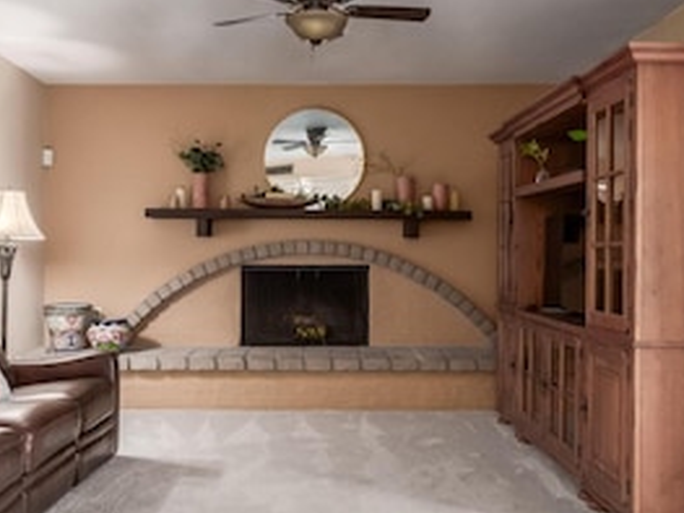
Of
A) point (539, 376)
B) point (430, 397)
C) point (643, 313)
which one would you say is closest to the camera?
point (643, 313)

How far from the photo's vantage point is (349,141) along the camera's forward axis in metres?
6.28

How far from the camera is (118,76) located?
5892mm

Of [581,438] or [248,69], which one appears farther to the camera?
[248,69]

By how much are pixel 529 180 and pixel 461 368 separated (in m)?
1.44

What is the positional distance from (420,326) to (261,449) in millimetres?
2216

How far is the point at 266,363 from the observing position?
5493mm

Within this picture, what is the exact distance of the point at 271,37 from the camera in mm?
4848

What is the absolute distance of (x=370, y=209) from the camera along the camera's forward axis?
20.1 feet

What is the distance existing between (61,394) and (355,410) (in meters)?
2.39

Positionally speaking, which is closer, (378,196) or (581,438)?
(581,438)

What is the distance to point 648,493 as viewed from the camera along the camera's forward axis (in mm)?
3122

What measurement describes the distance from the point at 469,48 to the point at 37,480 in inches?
147

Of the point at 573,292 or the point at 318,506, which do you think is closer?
the point at 318,506

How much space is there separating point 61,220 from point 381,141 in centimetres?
273

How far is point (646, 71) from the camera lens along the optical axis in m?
3.09

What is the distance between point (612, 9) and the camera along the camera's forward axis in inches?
172

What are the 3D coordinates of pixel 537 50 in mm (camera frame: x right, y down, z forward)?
(1328, -1416, 5255)

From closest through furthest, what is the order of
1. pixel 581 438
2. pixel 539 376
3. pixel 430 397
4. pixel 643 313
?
1. pixel 643 313
2. pixel 581 438
3. pixel 539 376
4. pixel 430 397

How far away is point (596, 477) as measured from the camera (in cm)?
351

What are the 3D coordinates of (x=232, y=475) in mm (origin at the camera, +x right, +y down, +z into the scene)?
(-578, 1137, 3977)

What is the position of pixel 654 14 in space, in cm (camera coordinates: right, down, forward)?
(180, -141, 446)

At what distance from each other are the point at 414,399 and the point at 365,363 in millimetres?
444
